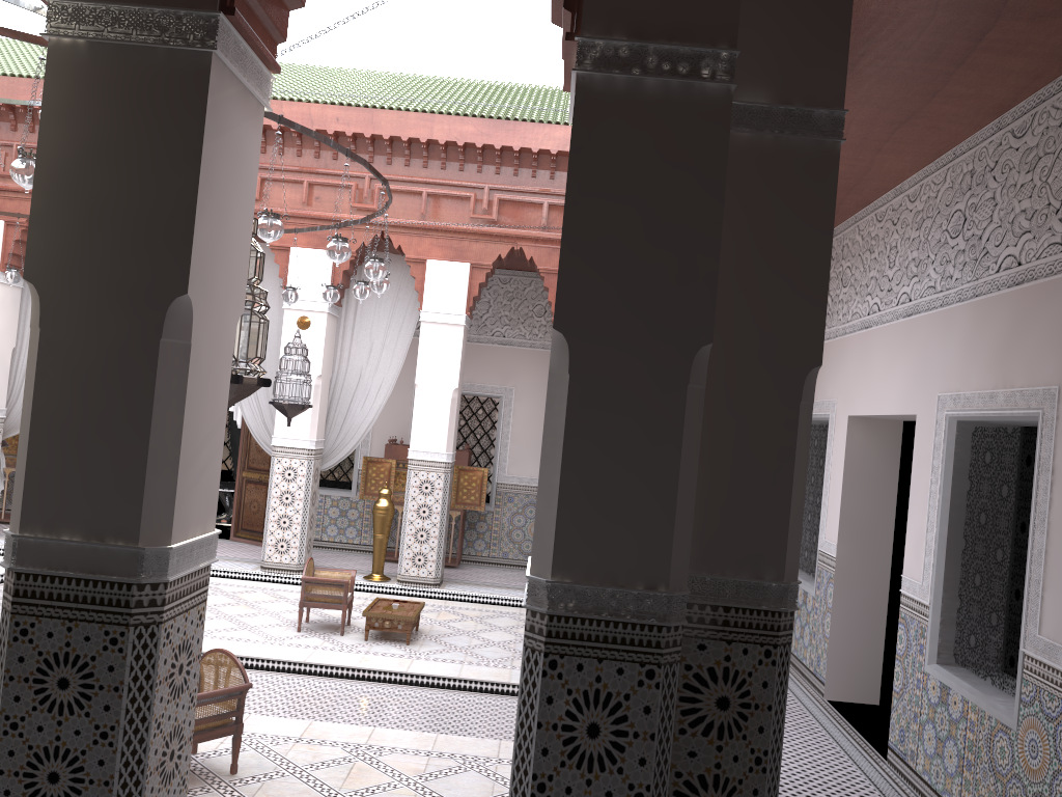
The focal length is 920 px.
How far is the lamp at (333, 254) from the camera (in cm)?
410.0
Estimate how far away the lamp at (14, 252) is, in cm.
462.2
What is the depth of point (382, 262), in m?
3.519
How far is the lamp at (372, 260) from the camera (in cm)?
319.0
